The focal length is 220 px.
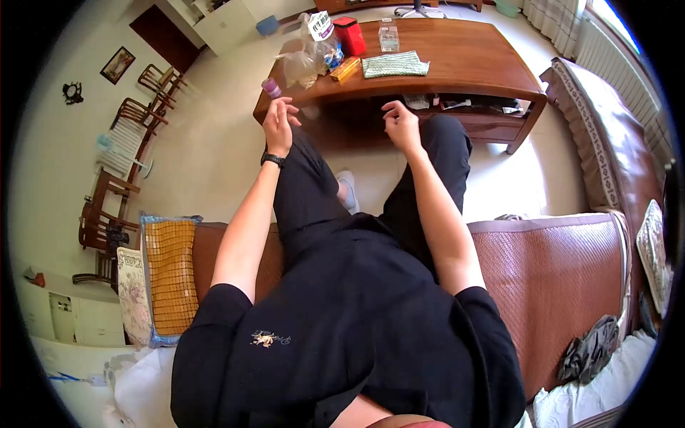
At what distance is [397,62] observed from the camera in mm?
668

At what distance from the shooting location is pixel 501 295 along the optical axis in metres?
0.47

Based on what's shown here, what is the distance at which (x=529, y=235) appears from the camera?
50.1cm

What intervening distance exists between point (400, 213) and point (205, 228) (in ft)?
2.83

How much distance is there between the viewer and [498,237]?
1.743ft

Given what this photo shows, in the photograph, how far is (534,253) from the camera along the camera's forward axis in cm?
47.2

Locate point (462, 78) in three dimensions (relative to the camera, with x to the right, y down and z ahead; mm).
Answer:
(436, -503, 602)

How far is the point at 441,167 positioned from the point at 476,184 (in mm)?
684

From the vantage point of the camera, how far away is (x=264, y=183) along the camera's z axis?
43.8 cm

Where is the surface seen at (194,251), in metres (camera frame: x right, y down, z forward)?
(-0.649, 0.156, 0.789)

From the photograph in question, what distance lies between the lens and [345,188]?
95.2 cm

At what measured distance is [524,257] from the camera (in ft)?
1.60

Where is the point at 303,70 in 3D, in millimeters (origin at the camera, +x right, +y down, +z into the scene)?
(-154, -551, 693)

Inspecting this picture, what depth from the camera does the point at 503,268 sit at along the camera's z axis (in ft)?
1.63

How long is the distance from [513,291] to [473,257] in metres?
0.31
